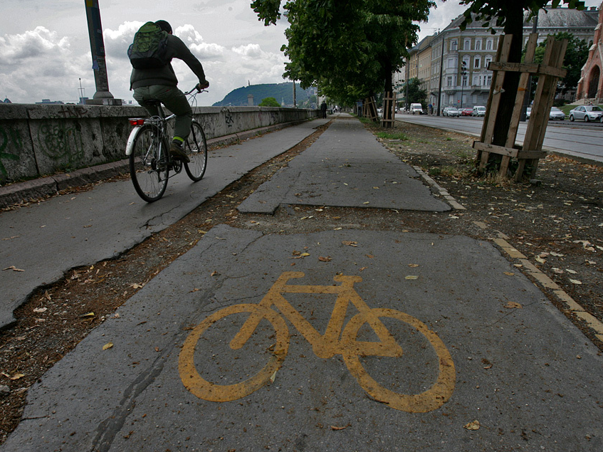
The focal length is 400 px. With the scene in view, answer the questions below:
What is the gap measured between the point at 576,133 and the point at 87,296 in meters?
23.5

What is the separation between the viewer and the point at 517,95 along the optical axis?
6.61 meters

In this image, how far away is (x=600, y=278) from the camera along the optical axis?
3298 mm

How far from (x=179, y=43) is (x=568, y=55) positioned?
85078 mm

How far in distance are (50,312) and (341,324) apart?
1.94 metres

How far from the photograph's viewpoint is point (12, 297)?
9.08ft

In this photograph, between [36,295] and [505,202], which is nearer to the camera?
[36,295]

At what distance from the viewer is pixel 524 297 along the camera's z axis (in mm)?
2876

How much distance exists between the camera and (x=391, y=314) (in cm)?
258

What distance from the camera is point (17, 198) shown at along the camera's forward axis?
203 inches

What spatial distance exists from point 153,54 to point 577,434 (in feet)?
17.4

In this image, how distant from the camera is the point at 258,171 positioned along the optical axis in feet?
26.3

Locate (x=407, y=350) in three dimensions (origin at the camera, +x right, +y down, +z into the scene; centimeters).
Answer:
(58, 68, 222)

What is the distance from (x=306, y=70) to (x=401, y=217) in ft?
56.3

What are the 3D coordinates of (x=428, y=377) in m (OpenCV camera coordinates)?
(0.63, 0.75, 2.01)

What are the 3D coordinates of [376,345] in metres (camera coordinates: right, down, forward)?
(0.42, 0.67, 2.26)

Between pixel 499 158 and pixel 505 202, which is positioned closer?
pixel 505 202

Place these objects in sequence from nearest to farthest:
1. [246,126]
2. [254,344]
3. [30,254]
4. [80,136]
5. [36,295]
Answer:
[254,344] → [36,295] → [30,254] → [80,136] → [246,126]

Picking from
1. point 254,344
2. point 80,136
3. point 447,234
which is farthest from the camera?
point 80,136

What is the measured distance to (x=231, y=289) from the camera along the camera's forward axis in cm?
292

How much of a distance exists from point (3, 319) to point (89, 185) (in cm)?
441

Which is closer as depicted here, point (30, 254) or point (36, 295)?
point (36, 295)

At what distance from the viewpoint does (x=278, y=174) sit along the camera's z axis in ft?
24.3
